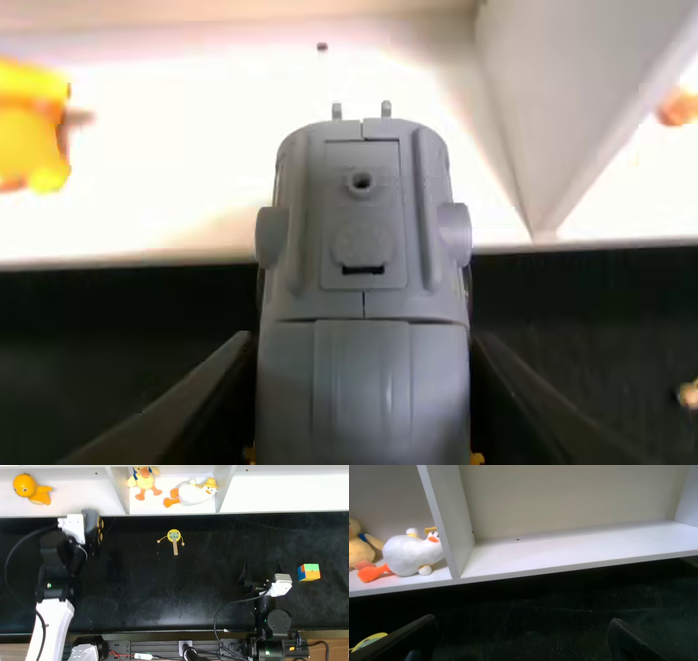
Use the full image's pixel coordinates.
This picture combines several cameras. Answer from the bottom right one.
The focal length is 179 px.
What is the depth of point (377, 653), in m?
0.062
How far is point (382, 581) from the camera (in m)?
0.326
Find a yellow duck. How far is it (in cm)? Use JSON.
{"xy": [359, 543], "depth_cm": 38.0}
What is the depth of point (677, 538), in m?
0.369
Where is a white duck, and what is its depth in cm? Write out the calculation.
Pixel: (409, 554)
Opposite edges: (397, 535), (402, 576)
Apparent size = sqrt((402 - 397)^2 + (576 - 535)^2) = 41 px
Actual size ≈ 7.5 cm
Distance from the camera = focal length * actual size / apparent size = 179 * 7.5 / 41 = 32.7 cm
